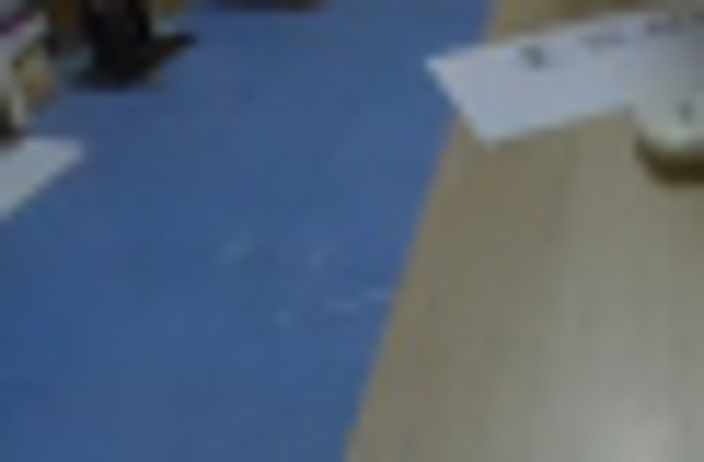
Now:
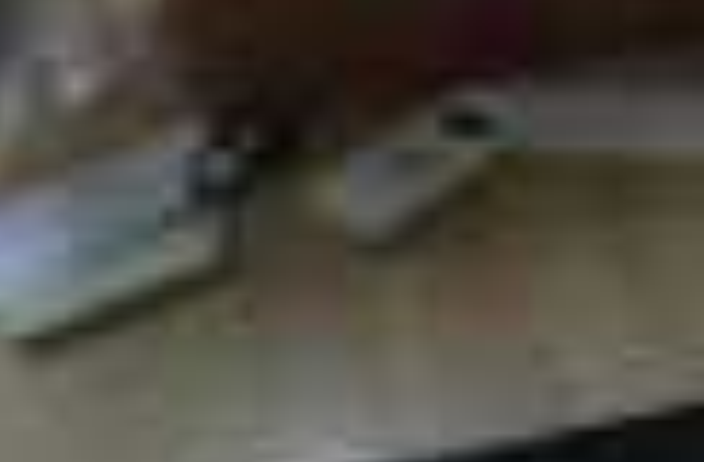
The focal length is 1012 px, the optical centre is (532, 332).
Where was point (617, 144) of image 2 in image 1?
out of view
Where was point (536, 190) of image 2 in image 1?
out of view
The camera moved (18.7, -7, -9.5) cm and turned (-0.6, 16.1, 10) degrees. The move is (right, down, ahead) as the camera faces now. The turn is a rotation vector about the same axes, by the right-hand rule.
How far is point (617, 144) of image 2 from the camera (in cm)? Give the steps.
Match in image 1: out of view, so can't triangulate
Depth ≈ 57.1 cm
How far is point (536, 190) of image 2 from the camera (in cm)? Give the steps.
Match in image 1: out of view, so can't triangulate
Depth ≈ 54.1 cm
